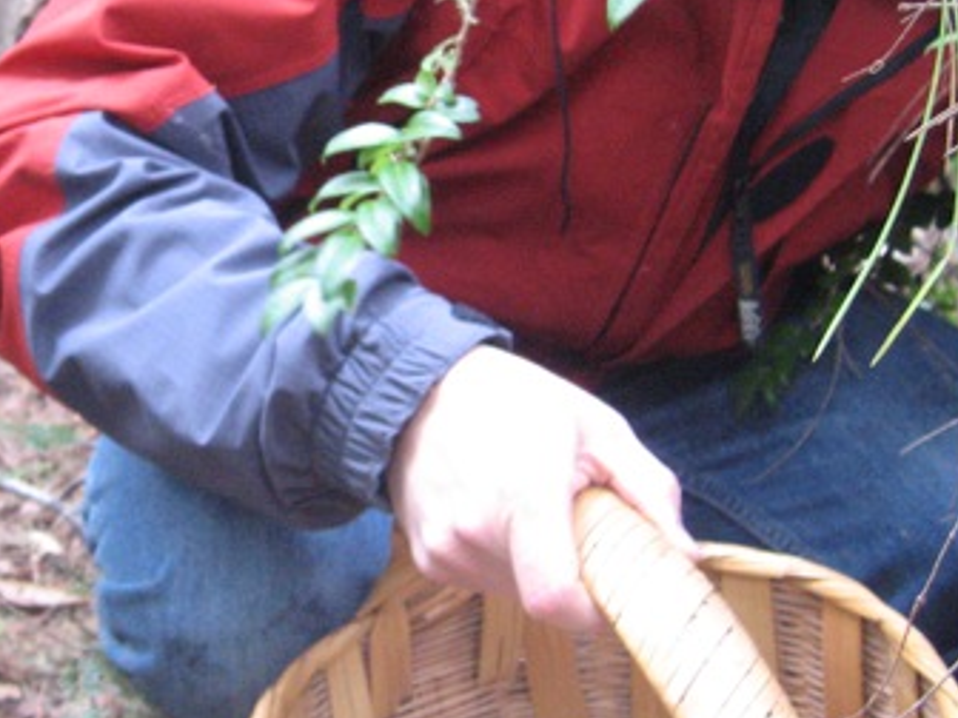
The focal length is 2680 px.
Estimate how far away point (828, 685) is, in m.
1.484
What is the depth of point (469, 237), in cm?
161.0
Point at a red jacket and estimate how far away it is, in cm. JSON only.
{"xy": [352, 7], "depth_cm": 149.1}
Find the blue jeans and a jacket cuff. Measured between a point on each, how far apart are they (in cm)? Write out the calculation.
Blue jeans: pixel (751, 468), depth ≈ 173.3 cm
Jacket cuff: pixel (392, 388), depth ≈ 129.0 cm
Offset across the image ≈ 26.0 cm
Depth offset = 173.3 - 129.0 = 44.3 cm
Straight-line distance = √(offset across the image² + depth offset²) = √(26.0² + 44.3²) = 51.4 cm
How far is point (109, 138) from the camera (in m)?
1.397
